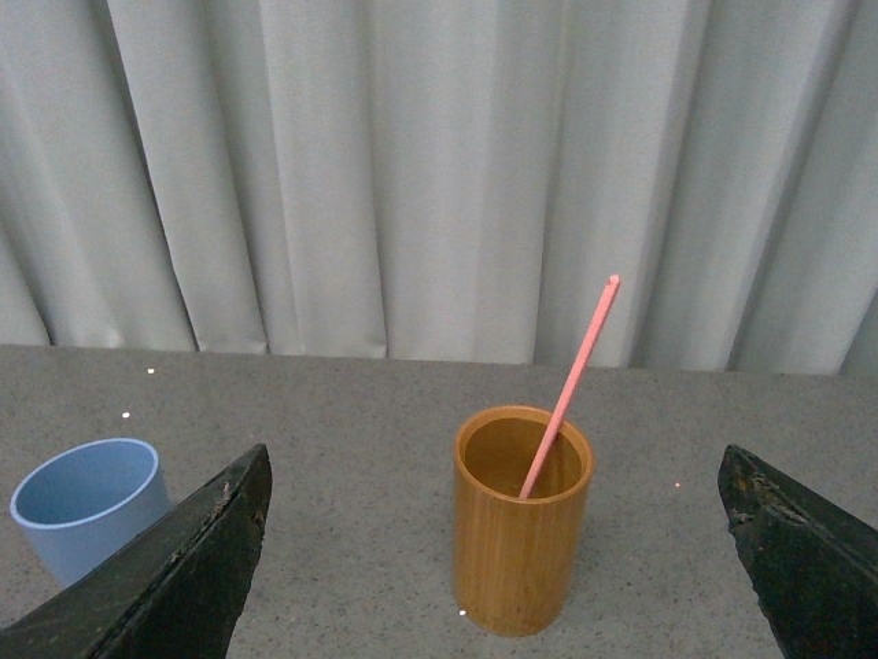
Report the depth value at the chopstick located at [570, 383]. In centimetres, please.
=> About 32.9 cm.
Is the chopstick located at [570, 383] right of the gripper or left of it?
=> Confirmed: right.
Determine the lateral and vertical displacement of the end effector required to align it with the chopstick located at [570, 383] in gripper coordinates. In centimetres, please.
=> It's 7.0 cm right and 12.0 cm down in the gripper's frame.
